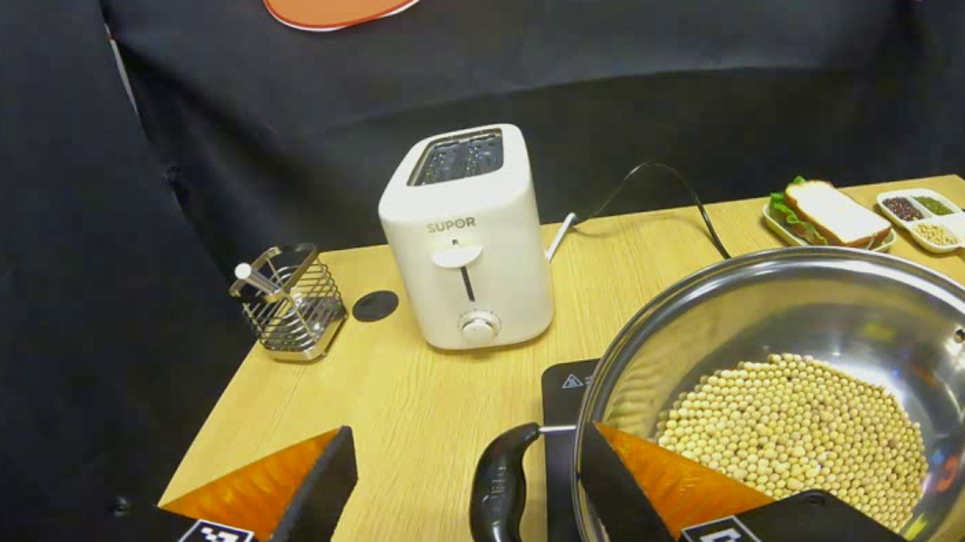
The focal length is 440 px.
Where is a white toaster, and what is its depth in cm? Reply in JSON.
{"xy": [457, 200], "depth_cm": 29.8}
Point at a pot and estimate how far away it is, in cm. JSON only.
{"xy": [848, 307], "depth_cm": 20.7}
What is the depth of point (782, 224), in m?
0.422
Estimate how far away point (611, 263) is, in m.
0.452
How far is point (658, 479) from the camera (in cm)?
10.3
